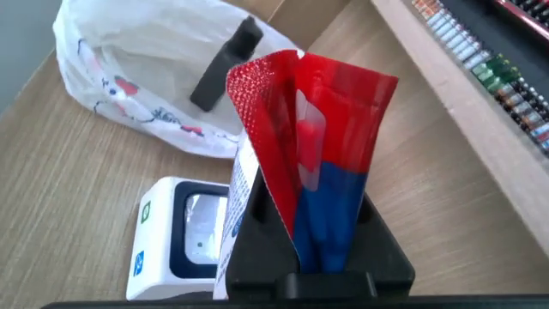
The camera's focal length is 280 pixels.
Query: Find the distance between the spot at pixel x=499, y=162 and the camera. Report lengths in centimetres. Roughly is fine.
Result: It's about 19 cm away.
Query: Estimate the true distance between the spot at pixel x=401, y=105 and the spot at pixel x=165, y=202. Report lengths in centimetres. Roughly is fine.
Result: I get 41 cm.
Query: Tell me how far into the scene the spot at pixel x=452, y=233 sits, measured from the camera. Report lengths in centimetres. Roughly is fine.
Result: Somewhere near 34 cm.
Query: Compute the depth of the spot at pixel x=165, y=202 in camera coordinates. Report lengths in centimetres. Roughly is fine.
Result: It's about 23 cm away.
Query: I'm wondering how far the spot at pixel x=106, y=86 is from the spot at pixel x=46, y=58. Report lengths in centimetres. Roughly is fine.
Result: approx 10 cm
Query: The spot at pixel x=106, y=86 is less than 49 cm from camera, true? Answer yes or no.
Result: yes
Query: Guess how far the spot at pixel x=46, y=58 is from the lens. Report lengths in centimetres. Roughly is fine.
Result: Looks like 29 cm.
